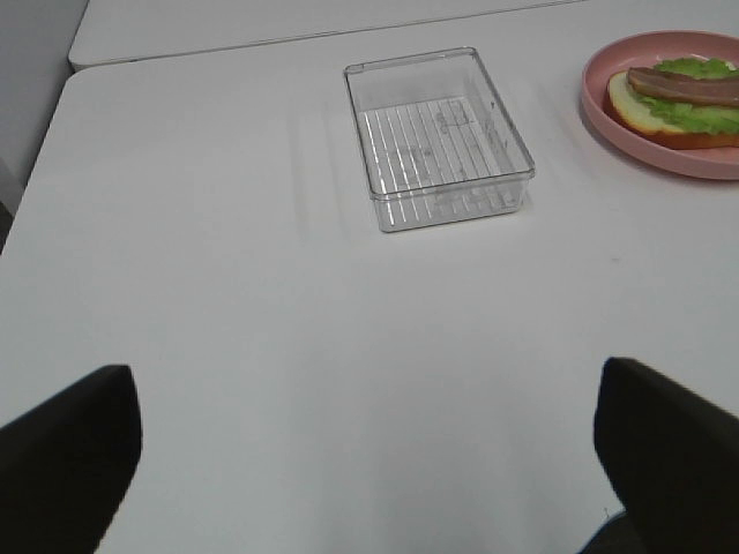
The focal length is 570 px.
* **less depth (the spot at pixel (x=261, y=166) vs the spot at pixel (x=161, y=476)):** the spot at pixel (x=161, y=476)
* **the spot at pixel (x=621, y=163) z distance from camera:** 20.4 in
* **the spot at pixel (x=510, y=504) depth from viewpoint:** 13.3 in
